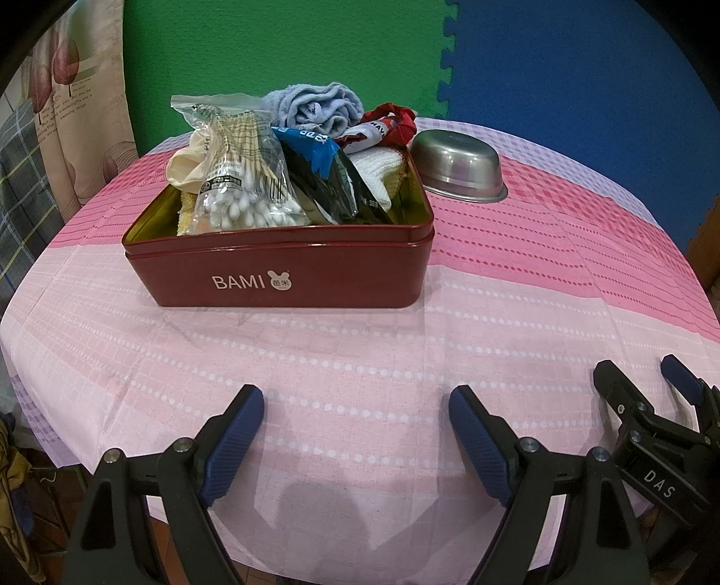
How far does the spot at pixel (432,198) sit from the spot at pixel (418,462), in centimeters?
20.9
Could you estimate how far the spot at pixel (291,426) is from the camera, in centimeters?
10.9
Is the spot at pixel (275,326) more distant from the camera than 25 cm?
No
